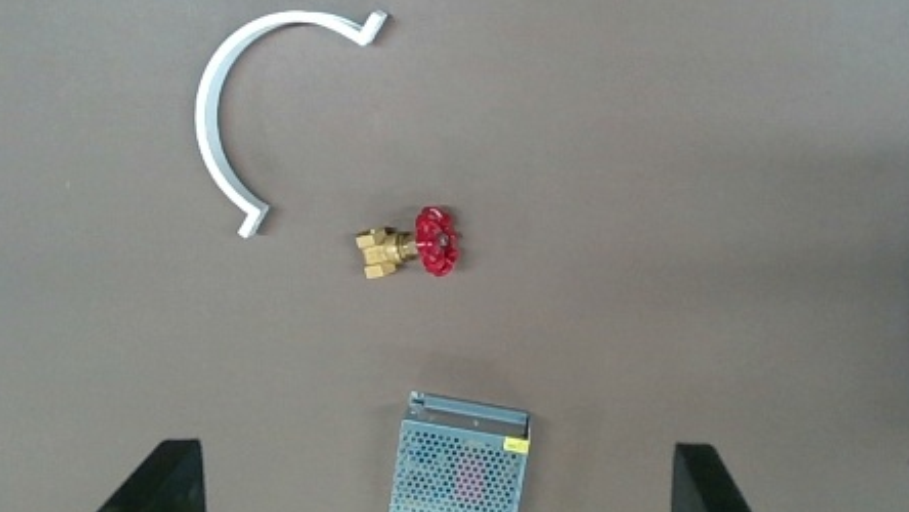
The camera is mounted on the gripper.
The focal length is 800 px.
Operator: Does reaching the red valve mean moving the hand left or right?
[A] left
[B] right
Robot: [A]
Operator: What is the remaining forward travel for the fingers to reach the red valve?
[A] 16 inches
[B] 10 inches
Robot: [A]
